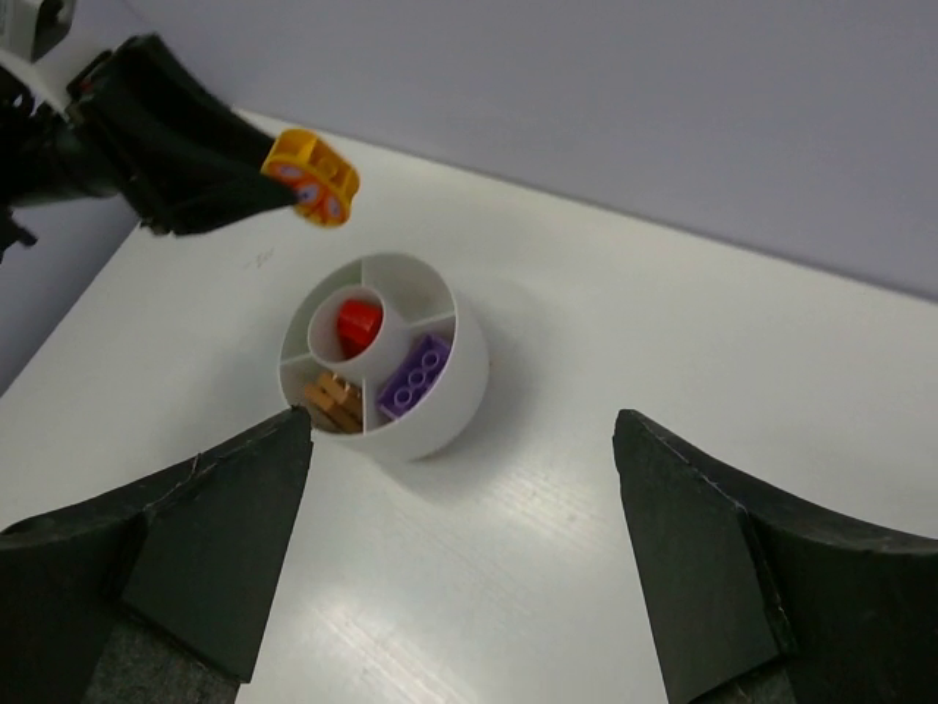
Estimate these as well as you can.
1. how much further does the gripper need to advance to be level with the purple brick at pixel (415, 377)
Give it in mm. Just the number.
164
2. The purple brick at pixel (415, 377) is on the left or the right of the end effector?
left
